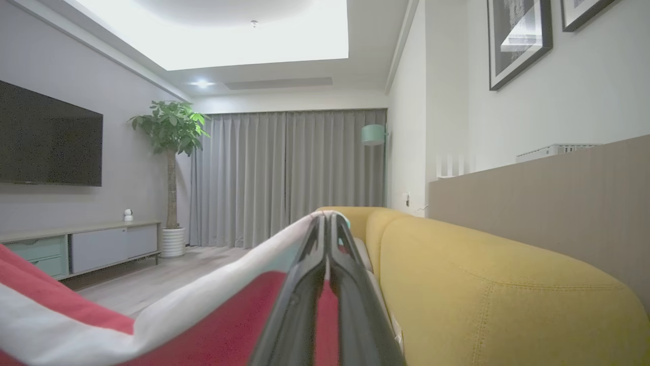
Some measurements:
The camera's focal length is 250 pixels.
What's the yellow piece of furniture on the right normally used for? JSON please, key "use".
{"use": "sitting or lounging on"}
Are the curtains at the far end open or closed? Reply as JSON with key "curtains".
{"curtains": "closed"}
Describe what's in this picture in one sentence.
A living room with a yellow sofa, a wall-mounted TV over a low cabinet, a potted tree and grey curtains, seen past a dark gripper with red and white fabric in front.
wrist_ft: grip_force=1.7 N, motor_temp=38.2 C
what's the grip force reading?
1.7 N
Is the point at [63, 113] nearer the camera than the point at [455, 185], or is it the reverse? Reply in plain English.
The point at [455, 185] is the nearer one.
Which one is more distant from the lens: the point at [107, 293] or the point at [548, 203]? Reply in plain English.
That would be the point at [107, 293].
